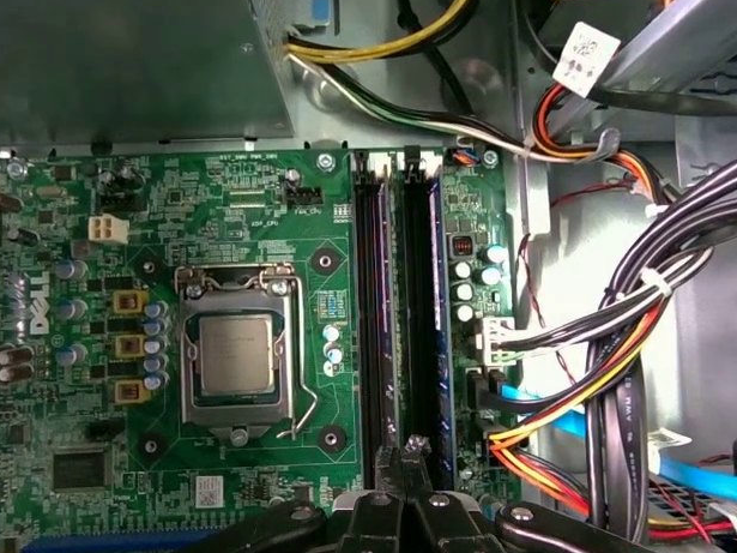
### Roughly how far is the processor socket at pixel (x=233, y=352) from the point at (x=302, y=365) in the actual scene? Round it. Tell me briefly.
Just about 1 inch.

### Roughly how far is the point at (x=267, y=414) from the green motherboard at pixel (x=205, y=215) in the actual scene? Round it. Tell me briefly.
Just about 3 inches.

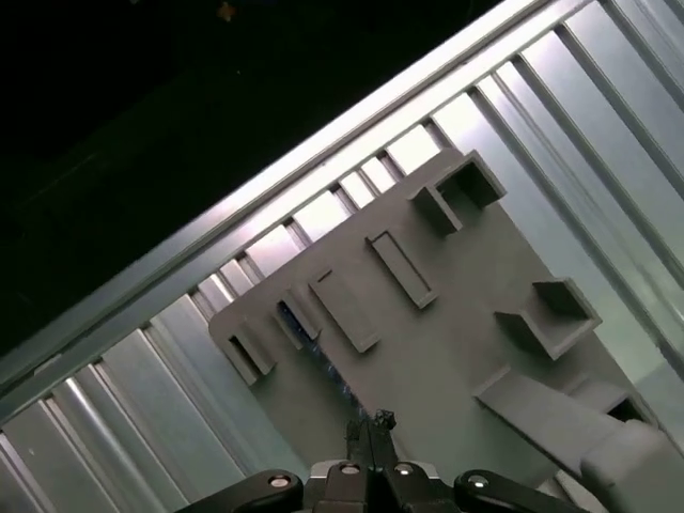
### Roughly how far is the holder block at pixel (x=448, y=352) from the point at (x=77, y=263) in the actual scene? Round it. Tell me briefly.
Just about 42 inches.

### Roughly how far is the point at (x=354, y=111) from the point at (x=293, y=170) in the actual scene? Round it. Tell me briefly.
Just about 2 inches.

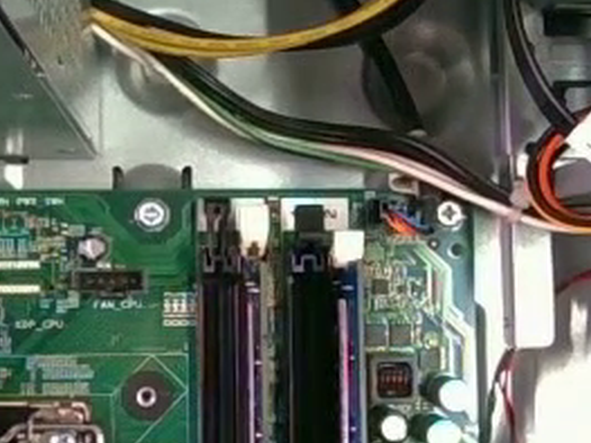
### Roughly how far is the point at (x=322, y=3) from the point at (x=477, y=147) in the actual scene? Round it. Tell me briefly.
Just about 2 inches.

